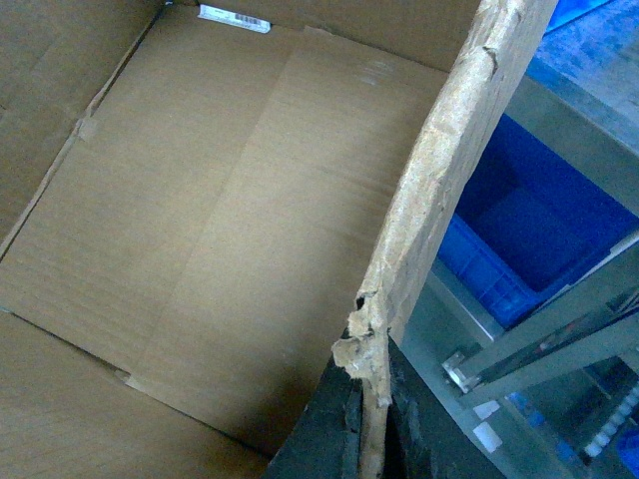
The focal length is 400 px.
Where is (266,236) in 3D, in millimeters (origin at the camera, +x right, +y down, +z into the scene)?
(-43, -9, 284)

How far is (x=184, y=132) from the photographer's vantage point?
31.6 cm

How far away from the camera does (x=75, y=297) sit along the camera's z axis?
284 millimetres

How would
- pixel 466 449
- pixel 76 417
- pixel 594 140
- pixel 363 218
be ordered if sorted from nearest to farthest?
pixel 466 449
pixel 76 417
pixel 363 218
pixel 594 140

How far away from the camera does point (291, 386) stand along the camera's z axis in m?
0.256

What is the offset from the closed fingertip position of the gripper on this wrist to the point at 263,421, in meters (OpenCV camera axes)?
(-0.049, 0.086, 0.150)

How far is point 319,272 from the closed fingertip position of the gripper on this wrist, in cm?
17.4

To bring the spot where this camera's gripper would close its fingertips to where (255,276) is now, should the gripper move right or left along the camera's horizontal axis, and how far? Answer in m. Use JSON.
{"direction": "left", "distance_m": 0.058}

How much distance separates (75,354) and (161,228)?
0.102m

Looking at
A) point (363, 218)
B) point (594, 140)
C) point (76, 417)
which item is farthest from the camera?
point (594, 140)

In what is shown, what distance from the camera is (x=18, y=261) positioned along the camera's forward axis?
0.963 ft

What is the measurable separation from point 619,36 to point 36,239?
678 mm

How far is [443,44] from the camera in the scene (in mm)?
282

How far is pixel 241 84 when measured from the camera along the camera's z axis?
324mm

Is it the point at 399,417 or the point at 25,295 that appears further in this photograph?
the point at 25,295

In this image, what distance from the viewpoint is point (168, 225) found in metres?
0.294

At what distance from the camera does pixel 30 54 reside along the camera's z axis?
27.1 cm

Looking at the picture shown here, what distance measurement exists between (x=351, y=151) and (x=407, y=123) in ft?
0.154

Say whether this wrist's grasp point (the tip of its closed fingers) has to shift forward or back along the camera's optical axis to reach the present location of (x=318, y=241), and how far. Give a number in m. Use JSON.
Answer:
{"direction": "forward", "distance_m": 0.179}

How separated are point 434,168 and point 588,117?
1.529 ft

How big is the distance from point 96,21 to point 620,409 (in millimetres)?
1208

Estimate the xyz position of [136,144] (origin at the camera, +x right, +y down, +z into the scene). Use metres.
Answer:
(-0.150, -0.083, 0.316)

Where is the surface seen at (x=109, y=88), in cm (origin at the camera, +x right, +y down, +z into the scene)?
(-18.0, -13.4, 33.0)

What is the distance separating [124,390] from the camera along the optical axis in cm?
25.0

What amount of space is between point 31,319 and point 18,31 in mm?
193

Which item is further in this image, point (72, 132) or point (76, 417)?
point (72, 132)

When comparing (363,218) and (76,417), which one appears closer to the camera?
(76,417)
